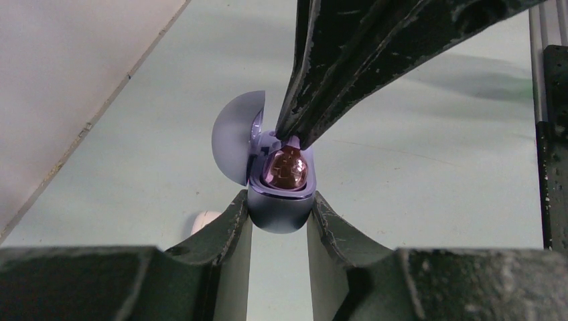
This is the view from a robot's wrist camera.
A string stretched from the charging case at [280, 212] to the purple earbud at [288, 168] would measure 2 cm.
The worktop at [435, 167] is more remote from the camera than the charging case at [280, 212] by 30 cm.
Seen from the camera, the purple earbud at [288, 168] lies at a depth of 11 cm.
In this image, the depth of point [406, 25] is roughly 7 cm.
When point [376, 116] and point [522, 240] are compared by camera distance, the farther is point [376, 116].
The actual distance between point [406, 25] and the worktop at [435, 167] is close to 40 cm.
Seen from the camera, point [232, 95] lies at a depth of 52 cm.
Point [60, 27] sits 45 cm from the camera.
